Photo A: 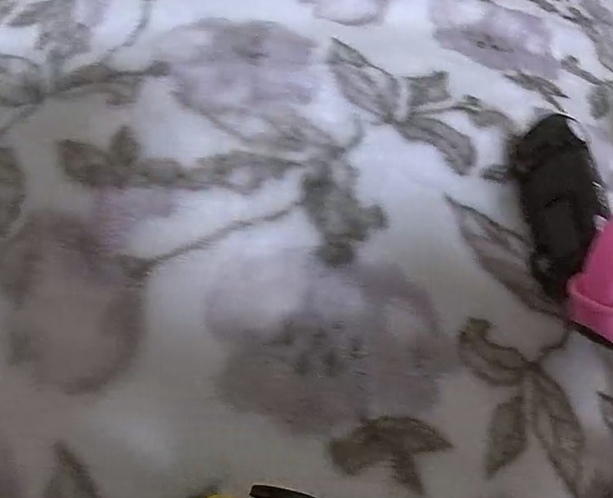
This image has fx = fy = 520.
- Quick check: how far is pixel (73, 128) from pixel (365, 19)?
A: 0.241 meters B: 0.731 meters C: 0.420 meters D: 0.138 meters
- D
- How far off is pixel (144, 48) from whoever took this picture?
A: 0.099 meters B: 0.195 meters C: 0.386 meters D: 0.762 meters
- B
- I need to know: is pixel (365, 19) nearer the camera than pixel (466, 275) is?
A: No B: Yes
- A
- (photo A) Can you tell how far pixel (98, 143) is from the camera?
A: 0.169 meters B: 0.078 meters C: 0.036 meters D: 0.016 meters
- A
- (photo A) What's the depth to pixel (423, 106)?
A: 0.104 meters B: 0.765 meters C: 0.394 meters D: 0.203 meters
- D
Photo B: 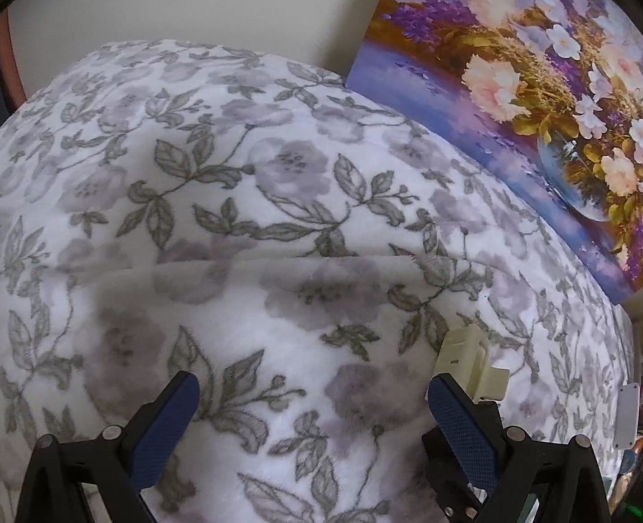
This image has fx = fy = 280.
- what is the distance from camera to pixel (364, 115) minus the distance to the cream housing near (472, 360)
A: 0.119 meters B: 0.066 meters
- A
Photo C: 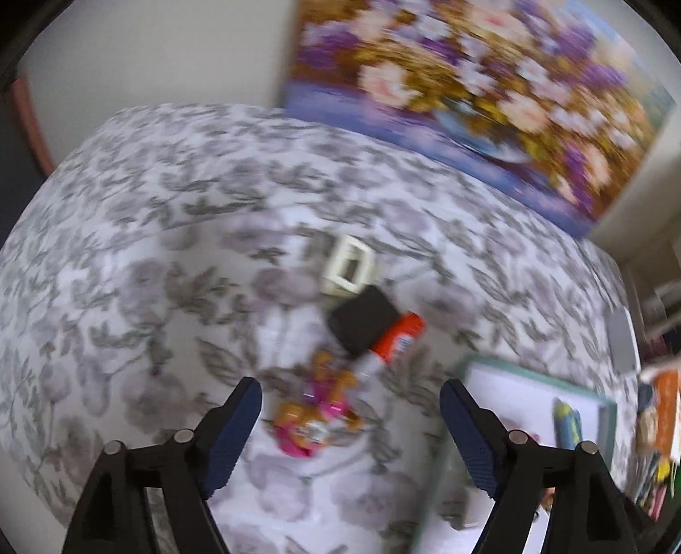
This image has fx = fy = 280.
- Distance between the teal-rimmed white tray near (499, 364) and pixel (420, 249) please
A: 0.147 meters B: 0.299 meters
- A
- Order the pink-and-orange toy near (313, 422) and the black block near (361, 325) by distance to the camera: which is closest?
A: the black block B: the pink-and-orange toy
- B
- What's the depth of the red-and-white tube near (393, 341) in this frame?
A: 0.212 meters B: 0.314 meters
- A
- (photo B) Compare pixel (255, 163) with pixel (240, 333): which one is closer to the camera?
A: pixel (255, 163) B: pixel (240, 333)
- B
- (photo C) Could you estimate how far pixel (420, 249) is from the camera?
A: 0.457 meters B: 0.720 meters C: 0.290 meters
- C
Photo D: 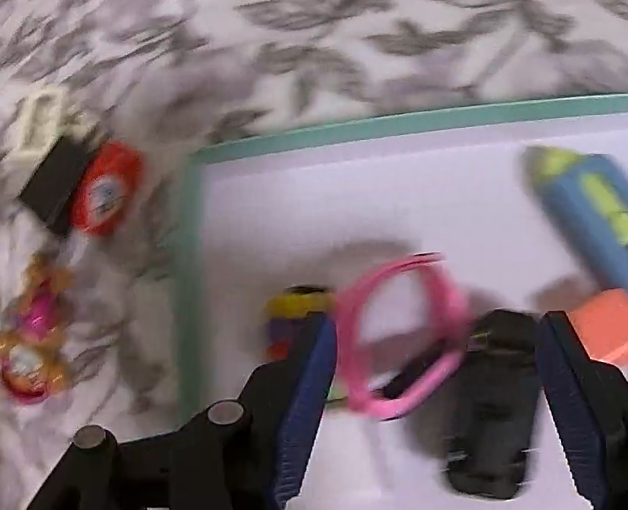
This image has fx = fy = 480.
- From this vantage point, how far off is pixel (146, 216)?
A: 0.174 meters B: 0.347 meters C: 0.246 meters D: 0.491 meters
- C
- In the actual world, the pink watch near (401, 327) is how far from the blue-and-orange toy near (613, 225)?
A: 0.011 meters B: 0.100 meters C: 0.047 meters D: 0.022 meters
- B
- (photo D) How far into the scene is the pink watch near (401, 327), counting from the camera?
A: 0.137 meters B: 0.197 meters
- B
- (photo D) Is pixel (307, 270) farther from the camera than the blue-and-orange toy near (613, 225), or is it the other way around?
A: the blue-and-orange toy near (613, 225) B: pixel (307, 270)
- B
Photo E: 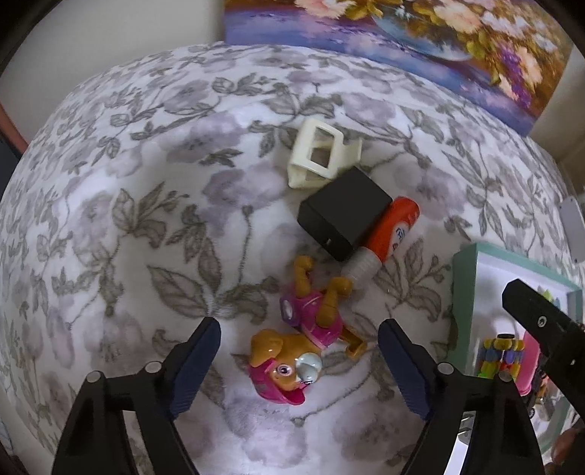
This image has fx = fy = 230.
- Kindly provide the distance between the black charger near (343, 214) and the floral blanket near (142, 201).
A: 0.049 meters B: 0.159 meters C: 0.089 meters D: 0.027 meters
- B
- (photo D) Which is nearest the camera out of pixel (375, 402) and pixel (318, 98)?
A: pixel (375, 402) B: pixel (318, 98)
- A
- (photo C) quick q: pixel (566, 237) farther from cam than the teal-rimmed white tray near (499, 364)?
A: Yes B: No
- A
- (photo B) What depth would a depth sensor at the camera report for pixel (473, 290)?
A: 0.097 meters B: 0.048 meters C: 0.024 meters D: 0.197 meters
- D
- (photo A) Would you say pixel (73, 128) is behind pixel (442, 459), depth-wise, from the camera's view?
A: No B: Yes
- B
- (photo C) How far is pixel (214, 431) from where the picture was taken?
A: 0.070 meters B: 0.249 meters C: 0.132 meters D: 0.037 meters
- A
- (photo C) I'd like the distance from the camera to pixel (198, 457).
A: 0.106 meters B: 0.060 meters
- B
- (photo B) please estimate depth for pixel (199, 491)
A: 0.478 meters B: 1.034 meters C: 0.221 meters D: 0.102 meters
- D
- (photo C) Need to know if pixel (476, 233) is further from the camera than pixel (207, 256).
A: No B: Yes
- B
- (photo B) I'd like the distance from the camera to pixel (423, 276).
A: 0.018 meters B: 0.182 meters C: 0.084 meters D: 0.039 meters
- B
